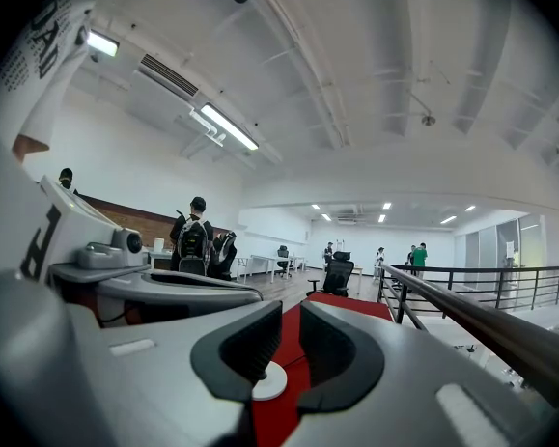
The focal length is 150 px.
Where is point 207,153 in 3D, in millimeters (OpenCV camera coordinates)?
(-1606, -1561, 2901)

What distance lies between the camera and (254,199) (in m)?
3.524

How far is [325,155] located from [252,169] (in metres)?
1.852

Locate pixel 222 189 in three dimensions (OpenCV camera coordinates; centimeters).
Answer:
(-137.3, -81.8, 336.6)

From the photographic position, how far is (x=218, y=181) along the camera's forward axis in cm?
326.8

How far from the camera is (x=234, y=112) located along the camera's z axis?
198.9cm

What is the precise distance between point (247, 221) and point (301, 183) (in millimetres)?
1902

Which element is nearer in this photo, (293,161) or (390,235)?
(293,161)

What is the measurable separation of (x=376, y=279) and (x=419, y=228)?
94.52 inches

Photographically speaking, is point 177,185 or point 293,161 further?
point 293,161

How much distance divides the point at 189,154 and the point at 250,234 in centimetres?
251.9

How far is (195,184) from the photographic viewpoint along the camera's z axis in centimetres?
282.4

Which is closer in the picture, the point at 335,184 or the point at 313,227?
the point at 335,184

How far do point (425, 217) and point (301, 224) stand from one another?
4378 millimetres

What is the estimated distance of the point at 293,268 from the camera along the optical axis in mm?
5263

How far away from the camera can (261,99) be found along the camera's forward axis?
6.015ft

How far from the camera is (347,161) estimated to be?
2398mm

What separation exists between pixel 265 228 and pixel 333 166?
280.1 cm

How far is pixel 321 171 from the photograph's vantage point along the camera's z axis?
2664 millimetres

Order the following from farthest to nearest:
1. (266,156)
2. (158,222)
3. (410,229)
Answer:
1. (410,229)
2. (266,156)
3. (158,222)

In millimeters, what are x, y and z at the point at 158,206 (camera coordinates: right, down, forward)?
(-2208, -340, 2256)

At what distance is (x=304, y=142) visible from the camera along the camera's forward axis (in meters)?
2.666

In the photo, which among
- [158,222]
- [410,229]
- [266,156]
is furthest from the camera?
[410,229]
